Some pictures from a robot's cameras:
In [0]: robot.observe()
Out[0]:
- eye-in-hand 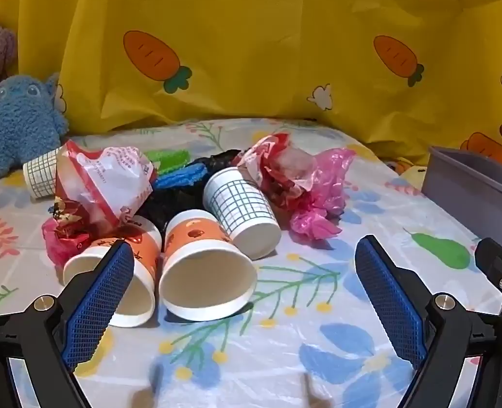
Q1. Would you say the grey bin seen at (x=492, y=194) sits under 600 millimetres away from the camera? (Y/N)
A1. Y.

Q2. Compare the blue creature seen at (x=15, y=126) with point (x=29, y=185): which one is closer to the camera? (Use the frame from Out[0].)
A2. Point (x=29, y=185).

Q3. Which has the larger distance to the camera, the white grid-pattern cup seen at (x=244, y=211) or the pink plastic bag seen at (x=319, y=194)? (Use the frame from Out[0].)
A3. The pink plastic bag.

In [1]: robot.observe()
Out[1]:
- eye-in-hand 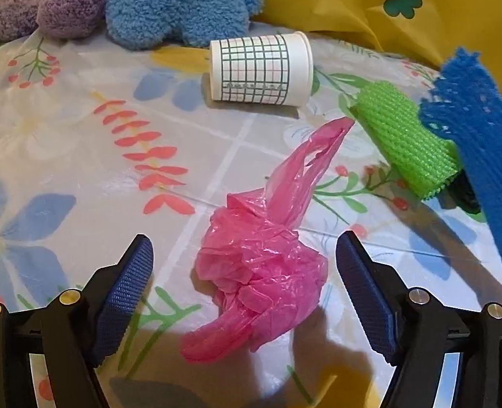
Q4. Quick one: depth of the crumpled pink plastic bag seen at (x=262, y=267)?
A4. 106 millimetres.

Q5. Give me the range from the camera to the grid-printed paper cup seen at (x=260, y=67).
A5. 204 millimetres.

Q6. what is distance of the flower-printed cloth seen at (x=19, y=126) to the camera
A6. 169 millimetres.

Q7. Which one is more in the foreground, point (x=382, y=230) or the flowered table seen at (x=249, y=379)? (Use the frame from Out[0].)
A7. The flowered table seen at (x=249, y=379).

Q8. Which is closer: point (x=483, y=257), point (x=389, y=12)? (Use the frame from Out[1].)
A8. Point (x=483, y=257).

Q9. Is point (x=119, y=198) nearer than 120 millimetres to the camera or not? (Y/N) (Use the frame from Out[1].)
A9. N.

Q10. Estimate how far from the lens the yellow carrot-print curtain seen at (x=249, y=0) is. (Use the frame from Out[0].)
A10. 427 millimetres.

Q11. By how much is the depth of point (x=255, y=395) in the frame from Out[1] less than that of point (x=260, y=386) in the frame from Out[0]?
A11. 64 millimetres.

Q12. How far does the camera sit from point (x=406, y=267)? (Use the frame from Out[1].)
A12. 168 millimetres.

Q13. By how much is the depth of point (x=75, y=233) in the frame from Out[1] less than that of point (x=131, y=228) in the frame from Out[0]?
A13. 85 millimetres.

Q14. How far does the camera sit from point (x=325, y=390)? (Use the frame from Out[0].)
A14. 172 millimetres.

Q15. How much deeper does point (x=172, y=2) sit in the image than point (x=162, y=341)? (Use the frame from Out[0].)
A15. 257 millimetres.

